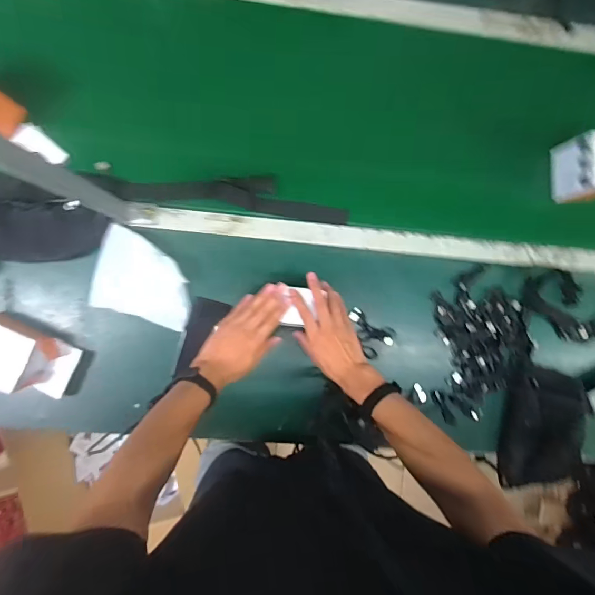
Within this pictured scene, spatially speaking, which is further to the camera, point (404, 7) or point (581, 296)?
point (404, 7)

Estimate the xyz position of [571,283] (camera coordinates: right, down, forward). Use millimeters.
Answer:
(527, -27, 773)

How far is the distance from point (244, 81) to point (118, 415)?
3.079 feet

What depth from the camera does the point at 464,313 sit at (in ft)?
2.564

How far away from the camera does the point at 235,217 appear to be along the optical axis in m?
0.788

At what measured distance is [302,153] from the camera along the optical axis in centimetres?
124.1

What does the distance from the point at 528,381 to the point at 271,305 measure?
0.514 metres

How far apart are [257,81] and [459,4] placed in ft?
1.792

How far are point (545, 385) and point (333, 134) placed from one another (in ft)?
2.780

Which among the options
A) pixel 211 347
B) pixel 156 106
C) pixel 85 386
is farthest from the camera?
pixel 156 106

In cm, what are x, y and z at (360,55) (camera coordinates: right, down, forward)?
(16.4, -62.3, 107.2)

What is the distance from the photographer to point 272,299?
2.193ft

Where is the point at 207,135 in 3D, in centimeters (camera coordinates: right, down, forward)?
(-26.8, -48.2, 125.5)

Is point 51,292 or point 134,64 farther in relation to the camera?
point 134,64

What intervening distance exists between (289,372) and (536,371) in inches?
18.51

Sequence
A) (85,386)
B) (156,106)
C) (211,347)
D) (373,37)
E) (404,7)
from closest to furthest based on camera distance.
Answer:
(211,347)
(85,386)
(404,7)
(373,37)
(156,106)

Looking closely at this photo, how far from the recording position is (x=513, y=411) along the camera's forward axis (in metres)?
0.788

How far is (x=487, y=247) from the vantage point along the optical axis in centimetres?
79.3

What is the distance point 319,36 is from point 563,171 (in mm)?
714

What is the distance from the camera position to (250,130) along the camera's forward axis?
4.046 ft

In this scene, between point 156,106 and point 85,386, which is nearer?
point 85,386

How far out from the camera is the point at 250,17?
3.667 feet

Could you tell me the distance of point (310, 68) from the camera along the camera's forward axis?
45.12 inches
